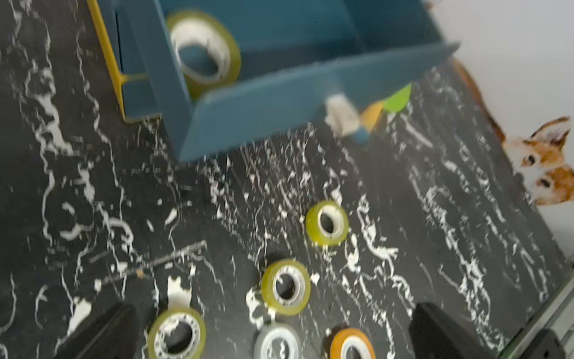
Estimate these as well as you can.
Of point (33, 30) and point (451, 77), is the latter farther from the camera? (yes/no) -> yes
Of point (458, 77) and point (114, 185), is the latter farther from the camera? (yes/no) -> no
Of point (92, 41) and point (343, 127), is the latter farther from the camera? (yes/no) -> no
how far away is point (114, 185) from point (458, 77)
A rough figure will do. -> About 648 millimeters, straight-line.
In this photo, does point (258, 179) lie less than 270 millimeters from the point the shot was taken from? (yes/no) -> no
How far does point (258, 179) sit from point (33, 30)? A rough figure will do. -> Estimated: 276 millimeters.
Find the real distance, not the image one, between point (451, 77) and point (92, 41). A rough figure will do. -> roughly 620 millimeters
